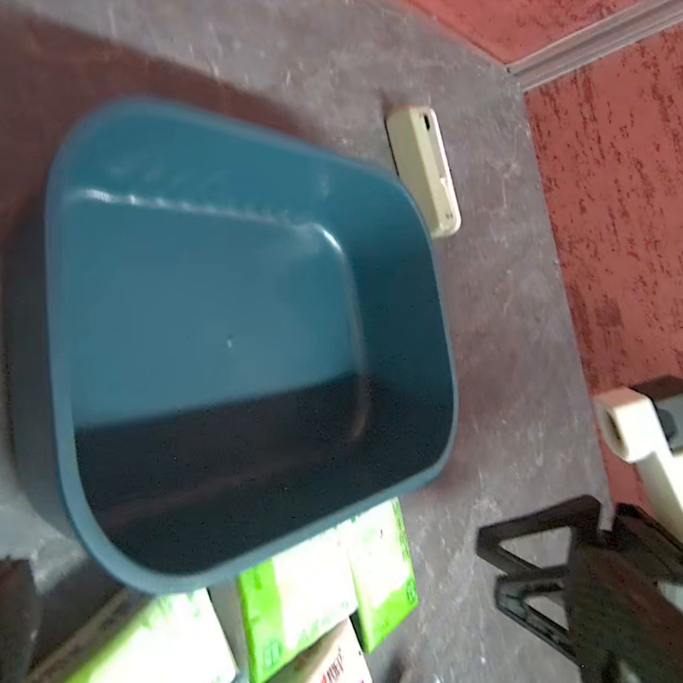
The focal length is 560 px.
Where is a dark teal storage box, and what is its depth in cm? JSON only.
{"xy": [235, 396], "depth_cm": 29.1}
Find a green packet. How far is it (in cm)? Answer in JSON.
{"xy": [373, 534], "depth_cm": 31.3}
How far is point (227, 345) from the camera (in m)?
0.294
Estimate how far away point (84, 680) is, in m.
0.188
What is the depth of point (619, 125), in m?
0.751
